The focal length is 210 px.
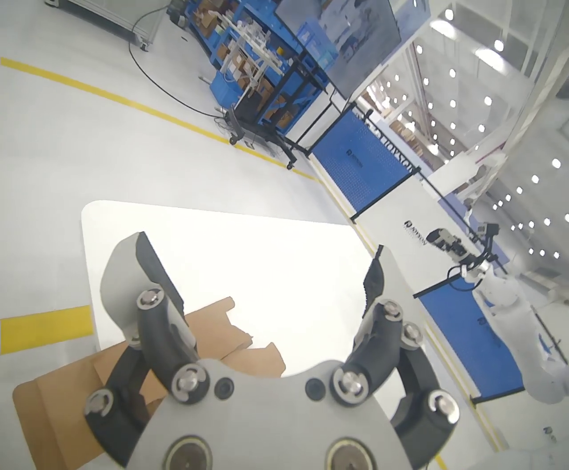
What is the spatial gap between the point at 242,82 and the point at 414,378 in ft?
11.226

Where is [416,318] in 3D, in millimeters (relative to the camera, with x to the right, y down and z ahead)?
(60, 33, 86)

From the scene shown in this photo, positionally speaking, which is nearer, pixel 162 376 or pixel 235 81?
pixel 162 376

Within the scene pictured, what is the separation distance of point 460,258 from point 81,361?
830 mm

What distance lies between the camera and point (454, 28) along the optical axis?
10.797ft

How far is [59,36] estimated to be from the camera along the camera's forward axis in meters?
1.351

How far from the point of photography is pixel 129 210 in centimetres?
29.3

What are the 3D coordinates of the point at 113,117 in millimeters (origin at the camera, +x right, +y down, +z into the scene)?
(-997, -762, 1272)

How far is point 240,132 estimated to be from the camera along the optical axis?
2.102m

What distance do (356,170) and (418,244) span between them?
1.485 m

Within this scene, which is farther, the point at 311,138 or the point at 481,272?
the point at 311,138

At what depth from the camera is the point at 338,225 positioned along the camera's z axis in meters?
0.900

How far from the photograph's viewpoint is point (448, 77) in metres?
4.174

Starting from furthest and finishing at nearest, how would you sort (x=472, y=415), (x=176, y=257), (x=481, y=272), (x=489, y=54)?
(x=489, y=54) > (x=472, y=415) > (x=481, y=272) > (x=176, y=257)

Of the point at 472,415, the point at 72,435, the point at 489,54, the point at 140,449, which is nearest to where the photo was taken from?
the point at 140,449

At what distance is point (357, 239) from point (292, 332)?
72.0 centimetres

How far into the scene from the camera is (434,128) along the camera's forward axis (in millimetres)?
5104

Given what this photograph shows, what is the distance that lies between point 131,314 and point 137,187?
1.252m

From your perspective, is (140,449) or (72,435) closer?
(140,449)

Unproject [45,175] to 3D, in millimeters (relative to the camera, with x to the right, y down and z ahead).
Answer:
(-945, -267, 817)

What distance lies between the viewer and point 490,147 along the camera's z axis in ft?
12.662

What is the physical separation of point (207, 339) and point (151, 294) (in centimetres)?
20.5

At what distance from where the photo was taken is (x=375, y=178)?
3.290 meters
